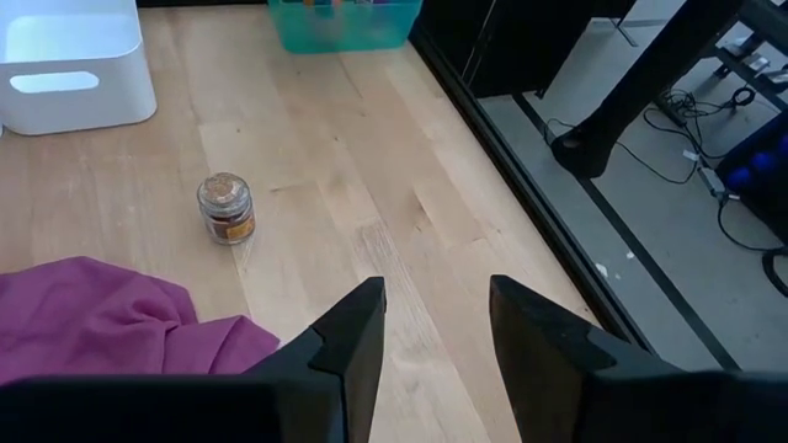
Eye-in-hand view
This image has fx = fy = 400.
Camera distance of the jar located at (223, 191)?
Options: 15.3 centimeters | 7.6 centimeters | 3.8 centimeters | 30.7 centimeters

30.7 centimeters

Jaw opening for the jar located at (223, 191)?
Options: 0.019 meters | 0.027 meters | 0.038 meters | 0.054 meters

0.038 meters

